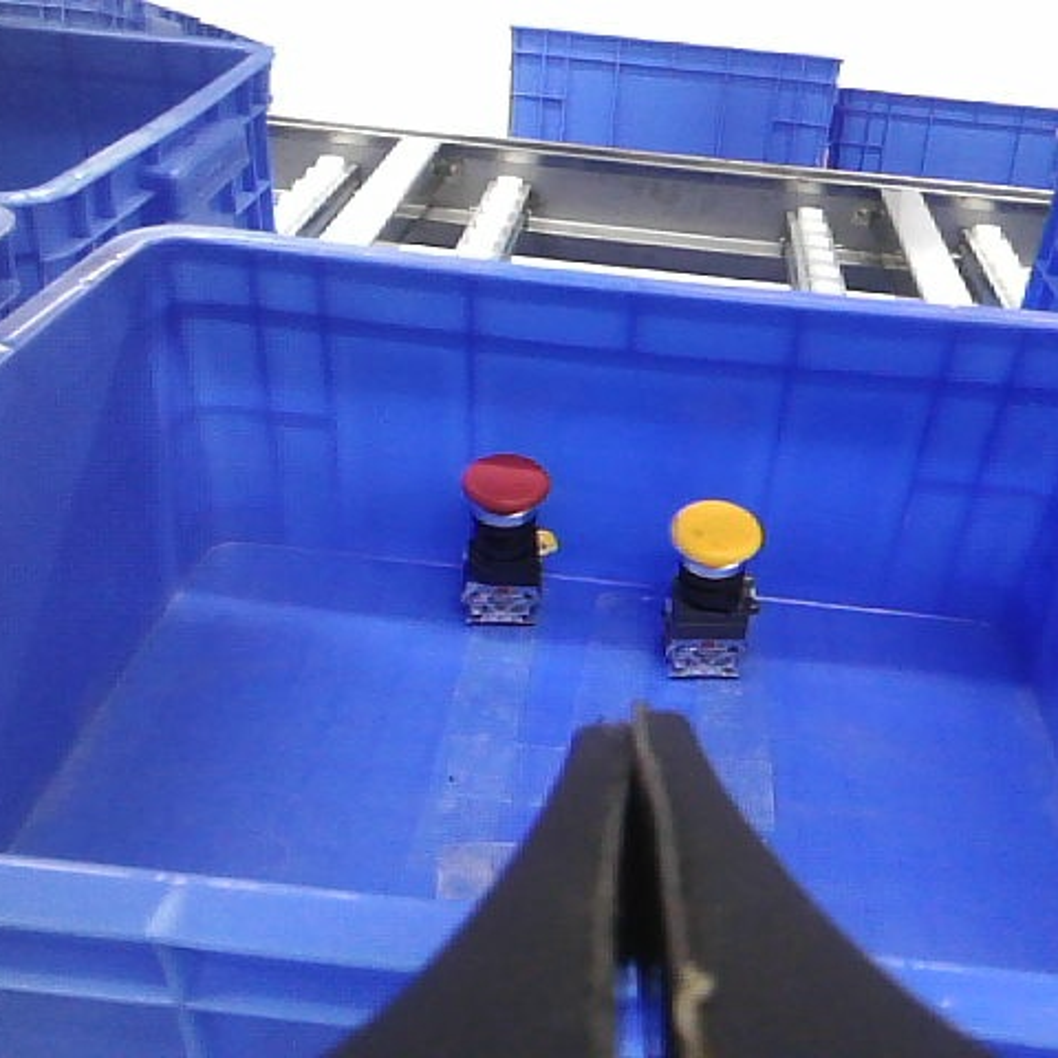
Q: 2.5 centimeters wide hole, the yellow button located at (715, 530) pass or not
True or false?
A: False
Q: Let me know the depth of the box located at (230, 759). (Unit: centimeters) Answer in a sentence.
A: The z-distance from the camera to the box located at (230, 759) is 42.4 centimeters.
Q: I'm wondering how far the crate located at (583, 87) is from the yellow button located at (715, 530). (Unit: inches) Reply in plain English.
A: Straight-line distance, the yellow button located at (715, 530) to the crate located at (583, 87): 36.7 inches.
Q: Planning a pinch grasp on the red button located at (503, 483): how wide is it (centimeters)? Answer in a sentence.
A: The true width of the red button located at (503, 483) is 3.6 centimeters.
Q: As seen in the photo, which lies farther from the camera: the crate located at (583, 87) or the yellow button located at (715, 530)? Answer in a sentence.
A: In this photo, of the crate located at (583, 87) and the yellow button located at (715, 530), the more distant one is the crate.
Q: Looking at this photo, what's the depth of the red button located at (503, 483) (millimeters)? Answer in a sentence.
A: The distance between the lens and the red button located at (503, 483) is 458 millimeters.
